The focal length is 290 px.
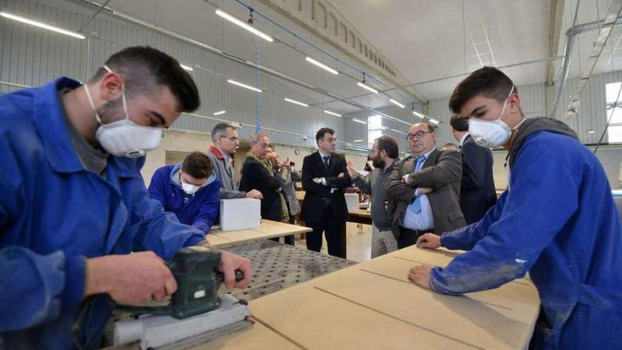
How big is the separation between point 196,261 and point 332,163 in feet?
7.59

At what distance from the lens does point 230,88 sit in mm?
9445

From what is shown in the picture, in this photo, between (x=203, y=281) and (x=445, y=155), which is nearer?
(x=203, y=281)

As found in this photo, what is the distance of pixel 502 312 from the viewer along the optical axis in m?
0.78

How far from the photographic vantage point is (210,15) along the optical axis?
21.1ft

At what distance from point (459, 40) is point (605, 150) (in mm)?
7326

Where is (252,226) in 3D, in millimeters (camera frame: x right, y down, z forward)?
(-433, 383, 2174)

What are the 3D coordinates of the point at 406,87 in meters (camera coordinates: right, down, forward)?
(3.33, -3.05, 10.18)

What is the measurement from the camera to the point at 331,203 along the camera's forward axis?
2.81m

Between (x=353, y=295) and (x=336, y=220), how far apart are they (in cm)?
198

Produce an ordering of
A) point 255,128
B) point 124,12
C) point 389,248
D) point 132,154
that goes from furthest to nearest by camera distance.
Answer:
point 255,128, point 124,12, point 389,248, point 132,154

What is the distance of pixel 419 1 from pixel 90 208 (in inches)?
263

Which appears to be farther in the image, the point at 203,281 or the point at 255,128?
the point at 255,128

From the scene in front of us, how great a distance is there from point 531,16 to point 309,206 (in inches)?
271

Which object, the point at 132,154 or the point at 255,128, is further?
the point at 255,128

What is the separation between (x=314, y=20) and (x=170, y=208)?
4767mm

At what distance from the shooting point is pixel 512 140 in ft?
3.24

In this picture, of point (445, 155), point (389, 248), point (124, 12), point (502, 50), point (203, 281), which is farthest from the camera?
point (502, 50)

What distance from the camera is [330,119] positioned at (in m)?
14.3

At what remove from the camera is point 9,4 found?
574cm

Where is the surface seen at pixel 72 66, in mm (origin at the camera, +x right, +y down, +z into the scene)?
(-5223, -2383, 6406)

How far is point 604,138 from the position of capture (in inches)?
380

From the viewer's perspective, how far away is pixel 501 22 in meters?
6.43
